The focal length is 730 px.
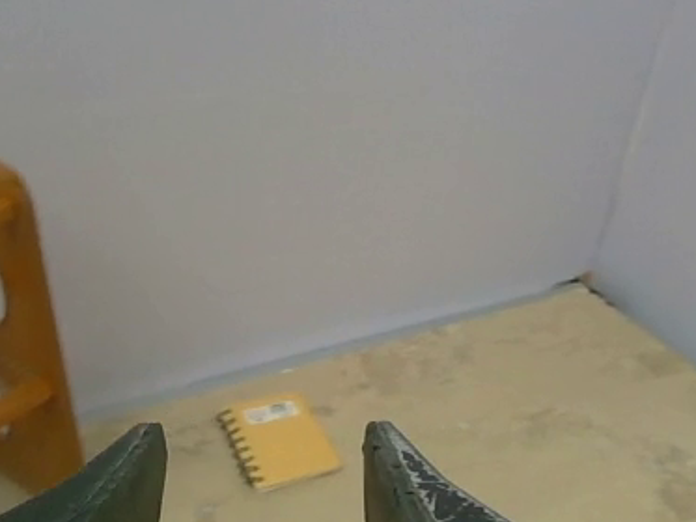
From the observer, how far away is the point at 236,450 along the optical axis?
64.1cm

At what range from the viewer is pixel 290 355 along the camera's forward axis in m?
0.780

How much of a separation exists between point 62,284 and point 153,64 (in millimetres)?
207

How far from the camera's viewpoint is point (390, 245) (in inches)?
30.92

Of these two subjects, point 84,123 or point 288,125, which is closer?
point 84,123

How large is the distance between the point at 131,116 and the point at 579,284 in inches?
24.49

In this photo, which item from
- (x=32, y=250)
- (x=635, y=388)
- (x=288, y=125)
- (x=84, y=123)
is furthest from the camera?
(x=635, y=388)

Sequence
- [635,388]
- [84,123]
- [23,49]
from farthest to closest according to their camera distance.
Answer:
1. [635,388]
2. [84,123]
3. [23,49]

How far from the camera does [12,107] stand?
539 mm

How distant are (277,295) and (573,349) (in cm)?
33.6

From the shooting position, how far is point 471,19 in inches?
27.44

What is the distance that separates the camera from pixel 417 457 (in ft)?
0.394

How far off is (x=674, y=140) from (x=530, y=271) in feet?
0.705

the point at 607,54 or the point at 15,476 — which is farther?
the point at 607,54

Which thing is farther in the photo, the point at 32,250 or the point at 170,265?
the point at 170,265

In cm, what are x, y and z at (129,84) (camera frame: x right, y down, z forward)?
(-17.3, -13.9, 57.5)

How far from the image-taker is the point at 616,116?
0.855m

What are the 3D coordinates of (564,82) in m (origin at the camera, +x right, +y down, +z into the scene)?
(0.227, -0.186, 0.792)

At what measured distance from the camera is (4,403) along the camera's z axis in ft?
1.481

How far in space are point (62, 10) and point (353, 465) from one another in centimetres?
43.6

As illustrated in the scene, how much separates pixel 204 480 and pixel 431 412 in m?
0.231

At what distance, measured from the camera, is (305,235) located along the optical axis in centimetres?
72.6

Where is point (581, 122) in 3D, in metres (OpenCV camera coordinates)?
(0.258, -0.153, 0.833)
